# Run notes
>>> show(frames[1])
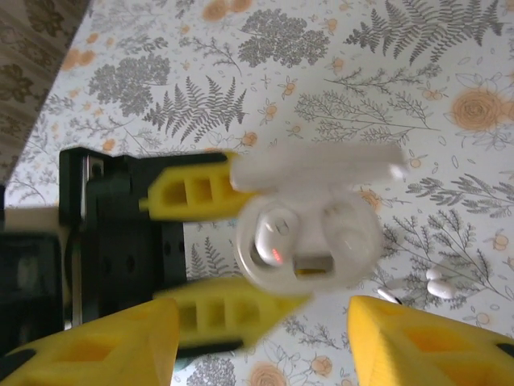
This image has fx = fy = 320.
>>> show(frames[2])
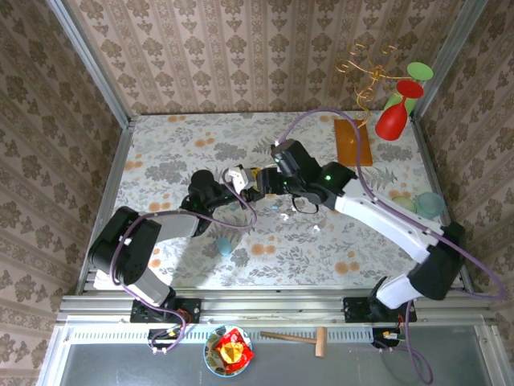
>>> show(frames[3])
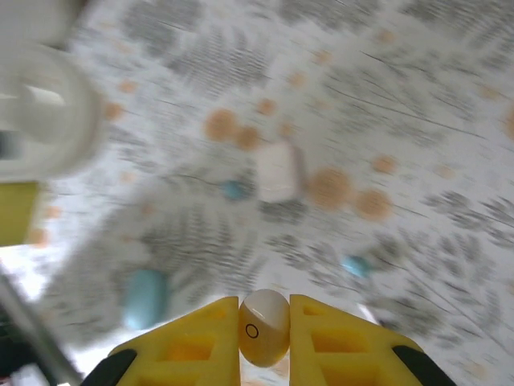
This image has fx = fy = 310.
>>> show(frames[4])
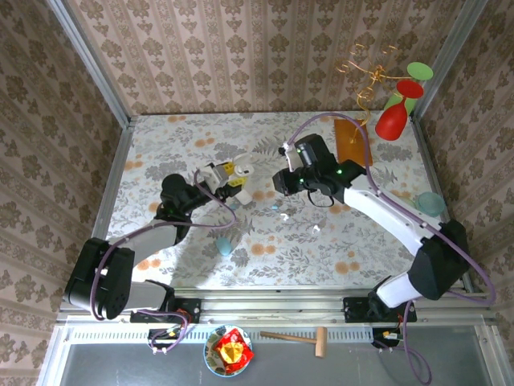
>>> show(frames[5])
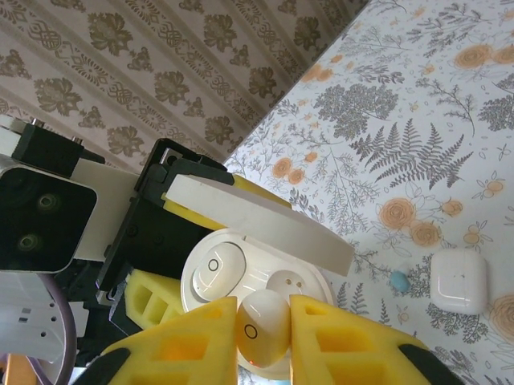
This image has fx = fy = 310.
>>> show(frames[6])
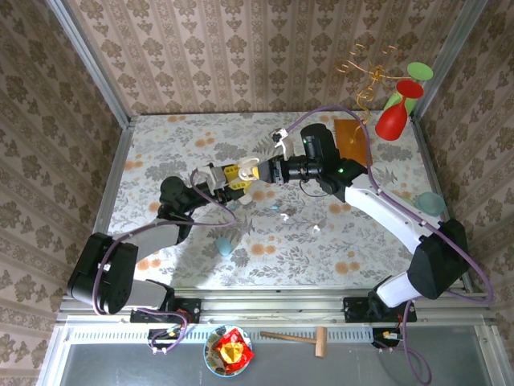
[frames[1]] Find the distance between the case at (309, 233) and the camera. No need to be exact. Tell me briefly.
Roughly 12cm.

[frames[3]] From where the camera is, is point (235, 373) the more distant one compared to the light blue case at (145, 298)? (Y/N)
N.

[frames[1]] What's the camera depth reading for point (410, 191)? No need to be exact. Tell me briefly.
It's roughly 31cm from the lens.

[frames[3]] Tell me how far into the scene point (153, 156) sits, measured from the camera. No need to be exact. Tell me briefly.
It's about 39cm away.

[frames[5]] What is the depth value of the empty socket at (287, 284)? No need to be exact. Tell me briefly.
Depth: 10cm.

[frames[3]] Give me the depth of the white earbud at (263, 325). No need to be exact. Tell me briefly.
Close to 8cm.

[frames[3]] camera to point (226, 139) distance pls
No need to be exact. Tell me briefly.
The depth is 35cm.

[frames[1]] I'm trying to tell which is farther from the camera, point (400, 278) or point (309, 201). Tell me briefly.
Looks like point (400, 278).

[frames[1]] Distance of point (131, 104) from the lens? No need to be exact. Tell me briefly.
About 47cm from the camera.

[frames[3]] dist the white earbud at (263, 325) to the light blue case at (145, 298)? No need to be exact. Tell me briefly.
I get 27cm.

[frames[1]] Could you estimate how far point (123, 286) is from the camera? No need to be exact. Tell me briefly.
Looks like 14cm.

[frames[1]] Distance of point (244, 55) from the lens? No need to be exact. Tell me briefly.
It's about 42cm away.

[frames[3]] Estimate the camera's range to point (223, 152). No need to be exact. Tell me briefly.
35cm from the camera.

